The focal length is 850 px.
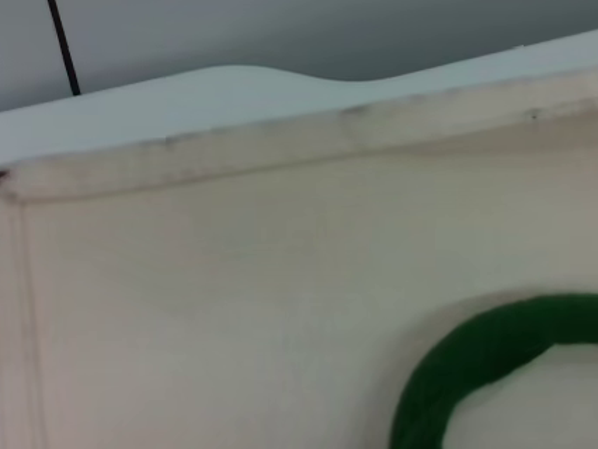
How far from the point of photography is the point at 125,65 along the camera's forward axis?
11.82 inches

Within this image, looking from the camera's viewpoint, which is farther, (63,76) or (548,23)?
(548,23)

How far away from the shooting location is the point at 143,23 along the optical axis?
0.29 metres

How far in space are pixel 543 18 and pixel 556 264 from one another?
0.16 metres

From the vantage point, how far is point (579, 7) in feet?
1.16

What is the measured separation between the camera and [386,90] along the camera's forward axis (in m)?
0.30

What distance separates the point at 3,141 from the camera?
28.5 cm

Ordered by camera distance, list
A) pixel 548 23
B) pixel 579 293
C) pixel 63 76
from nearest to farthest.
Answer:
pixel 579 293, pixel 63 76, pixel 548 23

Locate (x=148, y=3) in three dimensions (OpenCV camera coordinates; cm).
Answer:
(-5.0, -7.3, 27.9)

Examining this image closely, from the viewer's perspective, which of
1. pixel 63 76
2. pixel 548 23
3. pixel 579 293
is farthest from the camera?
pixel 548 23

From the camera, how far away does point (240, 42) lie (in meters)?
0.31

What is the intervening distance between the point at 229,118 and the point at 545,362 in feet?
0.44

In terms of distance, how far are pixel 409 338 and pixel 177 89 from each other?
0.429ft

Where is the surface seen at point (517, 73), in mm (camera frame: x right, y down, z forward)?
(77, -53, 308)

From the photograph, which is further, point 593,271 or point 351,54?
point 351,54

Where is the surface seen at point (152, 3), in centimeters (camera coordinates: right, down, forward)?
(-4.8, -7.3, 28.0)

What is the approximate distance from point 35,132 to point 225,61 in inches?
2.90

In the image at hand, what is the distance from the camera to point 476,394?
221mm

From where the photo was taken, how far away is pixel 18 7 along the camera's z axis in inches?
10.46

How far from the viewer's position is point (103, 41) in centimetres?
28.7

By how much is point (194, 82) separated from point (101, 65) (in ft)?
0.11
